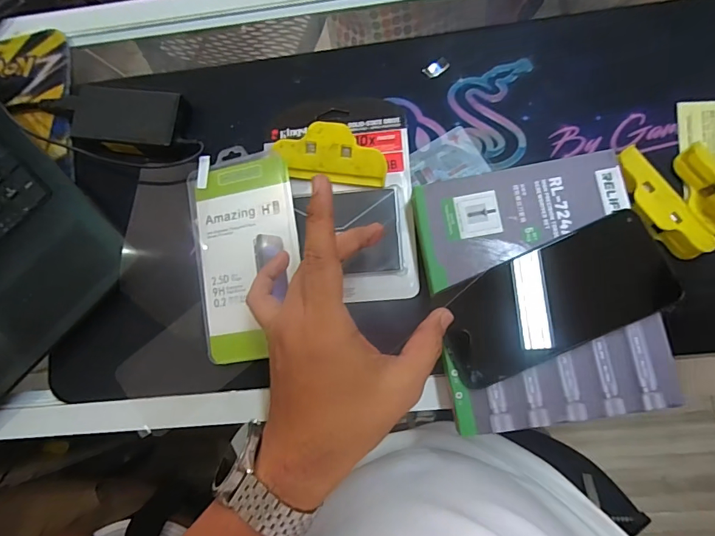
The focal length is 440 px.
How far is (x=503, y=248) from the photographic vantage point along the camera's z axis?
1.095ft

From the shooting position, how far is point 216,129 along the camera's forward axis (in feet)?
1.306

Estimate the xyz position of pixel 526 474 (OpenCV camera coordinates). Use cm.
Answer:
(14.3, 17.5, 37.5)

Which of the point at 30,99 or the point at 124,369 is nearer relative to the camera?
the point at 124,369

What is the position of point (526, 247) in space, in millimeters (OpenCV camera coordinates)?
(127, -15, 333)

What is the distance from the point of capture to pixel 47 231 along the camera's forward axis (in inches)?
14.76

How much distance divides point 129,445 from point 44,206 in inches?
46.87

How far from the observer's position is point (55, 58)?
435 mm

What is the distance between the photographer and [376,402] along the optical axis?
0.823 ft

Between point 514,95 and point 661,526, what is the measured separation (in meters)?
1.498

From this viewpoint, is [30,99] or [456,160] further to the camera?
[30,99]

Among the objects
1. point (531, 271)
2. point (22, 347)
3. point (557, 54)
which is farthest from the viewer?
point (531, 271)

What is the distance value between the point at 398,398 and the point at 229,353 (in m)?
0.164

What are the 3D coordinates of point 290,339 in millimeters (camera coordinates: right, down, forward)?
(-37, 40, 247)

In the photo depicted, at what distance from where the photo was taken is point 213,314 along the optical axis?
364 mm

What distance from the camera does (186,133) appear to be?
0.397 m

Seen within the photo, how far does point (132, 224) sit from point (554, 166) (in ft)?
1.139

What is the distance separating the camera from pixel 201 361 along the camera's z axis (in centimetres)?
36.0

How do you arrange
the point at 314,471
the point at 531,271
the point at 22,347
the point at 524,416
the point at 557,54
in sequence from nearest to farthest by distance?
the point at 314,471 → the point at 524,416 → the point at 22,347 → the point at 557,54 → the point at 531,271

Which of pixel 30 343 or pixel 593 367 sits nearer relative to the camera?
pixel 593 367

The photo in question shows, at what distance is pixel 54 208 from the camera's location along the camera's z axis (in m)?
0.381

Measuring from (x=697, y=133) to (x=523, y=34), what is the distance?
0.554ft

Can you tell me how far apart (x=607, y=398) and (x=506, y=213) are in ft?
0.492
